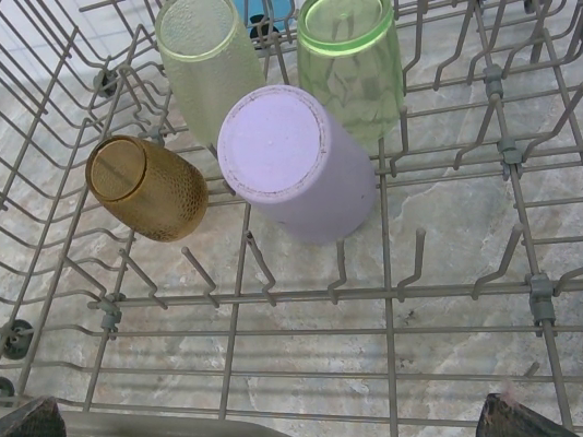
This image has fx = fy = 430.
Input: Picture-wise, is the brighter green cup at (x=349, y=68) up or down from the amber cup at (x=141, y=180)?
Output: Up
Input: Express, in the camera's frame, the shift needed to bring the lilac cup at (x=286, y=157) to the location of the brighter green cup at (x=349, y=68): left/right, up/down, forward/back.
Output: 4.6 cm to the right / 7.6 cm up / 6.8 cm forward
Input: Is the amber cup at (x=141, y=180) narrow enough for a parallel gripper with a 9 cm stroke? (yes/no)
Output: Yes
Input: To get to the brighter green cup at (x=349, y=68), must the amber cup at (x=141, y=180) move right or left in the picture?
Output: Right
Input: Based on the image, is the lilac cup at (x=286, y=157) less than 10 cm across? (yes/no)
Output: Yes
